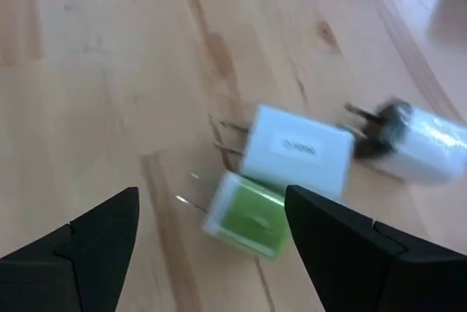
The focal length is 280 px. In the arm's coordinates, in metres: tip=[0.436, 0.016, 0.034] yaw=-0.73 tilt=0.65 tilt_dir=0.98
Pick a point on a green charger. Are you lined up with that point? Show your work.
Green charger: at (251, 215)
Going straight down, the gripper lands at: (220, 204)
Error right in the image ≈ 0.012 m
Error up in the image ≈ -0.004 m
Image right, in the arm's axes = (cos(yaw), sin(yaw)) = (cos(-0.73), sin(-0.73)) = (0.745, -0.667)
Image up, in the arm's axes = (-sin(yaw), cos(yaw)) = (0.667, 0.745)
Move = error right * image right + error up * image up = 0.012 * (0.745, -0.667) + (-0.004) * (0.667, 0.745) = (0.006, -0.011) m
New position = tip + move = (0.436, 0.016) + (0.006, -0.011) = (0.442, 0.005) m
Length of the move = sqrt(0.006^2 + (-0.011)^2) = 0.013 m
Lined up (within 0.02 m)? 0.013 < 0.02, so yes
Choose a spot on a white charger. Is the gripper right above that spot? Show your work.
White charger: at (297, 155)
Going straight down, the gripper lands at: (220, 204)
Error right in the image ≈ 0.035 m
Error up in the image ≈ 0.023 m
Image right, in the arm's axes = (cos(yaw), sin(yaw)) = (cos(-0.73), sin(-0.73)) = (0.745, -0.667)
Image up, in the arm's axes = (-sin(yaw), cos(yaw)) = (0.667, 0.745)
Move = error right * image right + error up * image up = 0.035 * (0.745, -0.667) + 0.023 * (0.667, 0.745) = (0.041, -0.006) m
New position = tip + move = (0.436, 0.016) + (0.041, -0.006) = (0.477, 0.010) m
Length of the move = sqrt(0.041^2 + (-0.006)^2) = 0.041 m
Lined up (within 0.02 m)? 0.041 >= 0.02, so no
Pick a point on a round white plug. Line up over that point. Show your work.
Round white plug: at (425, 148)
Going straight down, the gripper lands at: (220, 204)
Error right in the image ≈ 0.088 m
Error up in the image ≈ 0.024 m
Image right, in the arm's axes = (cos(yaw), sin(yaw)) = (cos(-0.73), sin(-0.73)) = (0.745, -0.667)
Image up, in the arm's axes = (-sin(yaw), cos(yaw)) = (0.667, 0.745)
Move = error right * image right + error up * image up = 0.088 * (0.745, -0.667) + 0.024 * (0.667, 0.745) = (0.082, -0.041) m
New position = tip + move = (0.436, 0.016) + (0.082, -0.041) = (0.518, -0.025) m
Length of the move = sqrt(0.082^2 + (-0.041)^2) = 0.092 m
Lined up before moving (within 0.02 m)? 0.092 >= 0.02, so no
